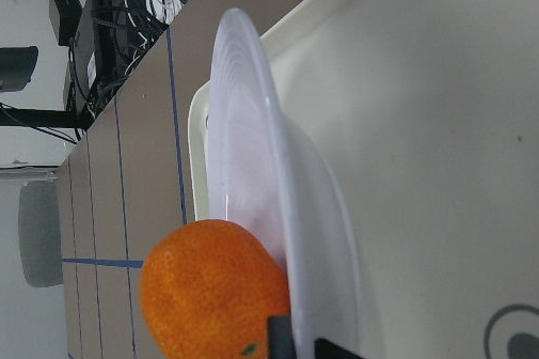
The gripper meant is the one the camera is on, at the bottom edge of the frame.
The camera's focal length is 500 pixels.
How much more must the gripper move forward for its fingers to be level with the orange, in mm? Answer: 32
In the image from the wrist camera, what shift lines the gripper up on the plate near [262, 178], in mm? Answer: left 12 / up 42
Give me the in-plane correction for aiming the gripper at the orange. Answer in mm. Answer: left 31 / up 9
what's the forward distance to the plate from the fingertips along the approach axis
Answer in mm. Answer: 98
